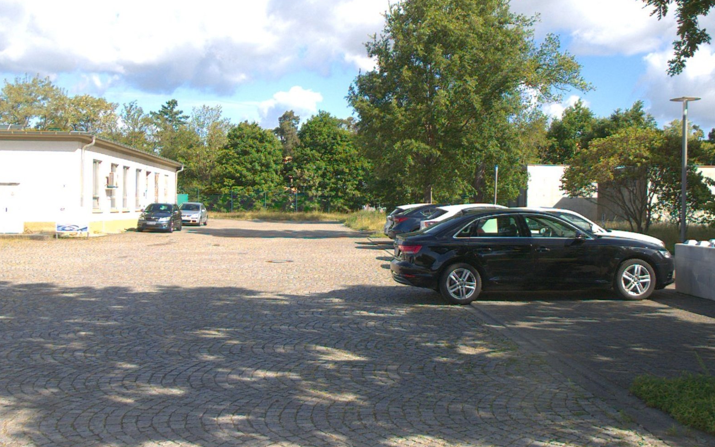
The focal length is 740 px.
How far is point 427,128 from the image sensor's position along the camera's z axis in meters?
31.4

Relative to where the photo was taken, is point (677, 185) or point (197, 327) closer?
point (197, 327)

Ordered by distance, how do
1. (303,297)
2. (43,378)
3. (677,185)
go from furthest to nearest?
(677,185)
(303,297)
(43,378)

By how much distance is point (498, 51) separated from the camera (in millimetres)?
33112

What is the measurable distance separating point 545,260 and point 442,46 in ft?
65.6

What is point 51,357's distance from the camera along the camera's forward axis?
802cm

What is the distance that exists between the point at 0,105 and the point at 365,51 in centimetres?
5821

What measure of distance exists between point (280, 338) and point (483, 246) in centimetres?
414

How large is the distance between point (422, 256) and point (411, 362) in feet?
13.8

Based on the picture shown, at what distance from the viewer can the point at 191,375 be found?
23.5 feet

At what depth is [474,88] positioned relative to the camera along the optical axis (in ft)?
110

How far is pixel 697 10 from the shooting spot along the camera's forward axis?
276 inches

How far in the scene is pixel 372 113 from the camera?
31.1 m

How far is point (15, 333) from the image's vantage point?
9.87 m

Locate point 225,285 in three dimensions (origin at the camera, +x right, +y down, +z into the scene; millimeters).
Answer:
(-2828, 1265, 15812)

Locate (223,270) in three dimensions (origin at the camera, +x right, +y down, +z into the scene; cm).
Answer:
(-341, 115, 1879)

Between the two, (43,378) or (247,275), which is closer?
(43,378)

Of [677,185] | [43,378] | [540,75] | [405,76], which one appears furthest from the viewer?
[540,75]

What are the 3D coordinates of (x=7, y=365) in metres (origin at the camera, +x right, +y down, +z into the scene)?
(-3.71, 1.43, 7.76)

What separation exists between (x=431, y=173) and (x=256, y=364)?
86.1 feet

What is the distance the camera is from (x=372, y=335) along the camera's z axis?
934cm

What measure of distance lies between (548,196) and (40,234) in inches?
1615

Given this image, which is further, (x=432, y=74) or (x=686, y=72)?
(x=432, y=74)
